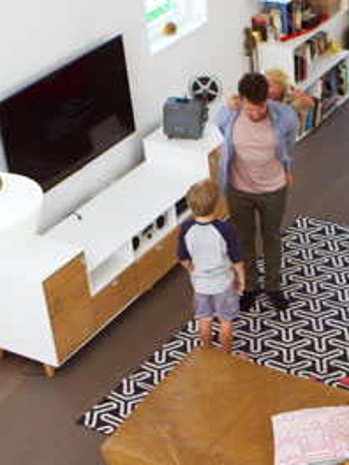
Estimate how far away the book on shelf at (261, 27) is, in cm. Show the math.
Opposite edges: (260, 13), (260, 41)
Actual size ≈ 22.7 cm
Size in pixels = 41 - 13 = 28 px
Focal length ≈ 930 px
Distance = focal length * actual size / size in pixels = 930 * 22.7 / 28 = 754.0 cm
